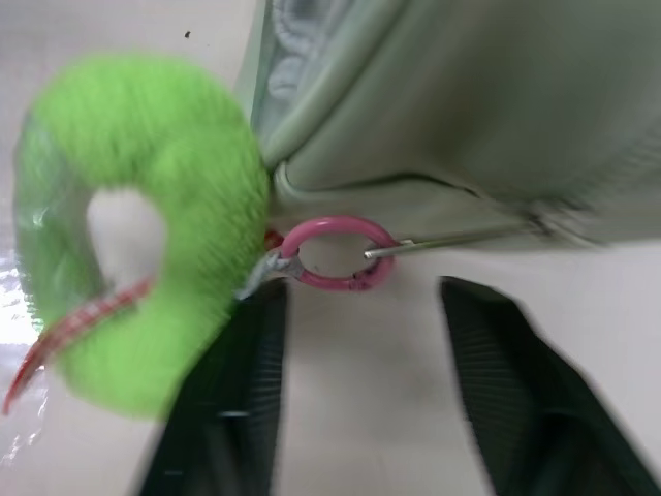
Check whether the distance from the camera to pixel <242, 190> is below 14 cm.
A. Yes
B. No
A
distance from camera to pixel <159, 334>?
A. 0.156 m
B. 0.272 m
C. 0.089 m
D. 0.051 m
C
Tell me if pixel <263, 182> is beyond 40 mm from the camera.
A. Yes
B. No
A
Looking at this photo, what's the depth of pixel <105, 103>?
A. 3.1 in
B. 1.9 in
A
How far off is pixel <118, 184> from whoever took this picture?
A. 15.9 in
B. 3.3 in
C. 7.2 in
B
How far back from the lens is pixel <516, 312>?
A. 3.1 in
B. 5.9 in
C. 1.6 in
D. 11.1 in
A
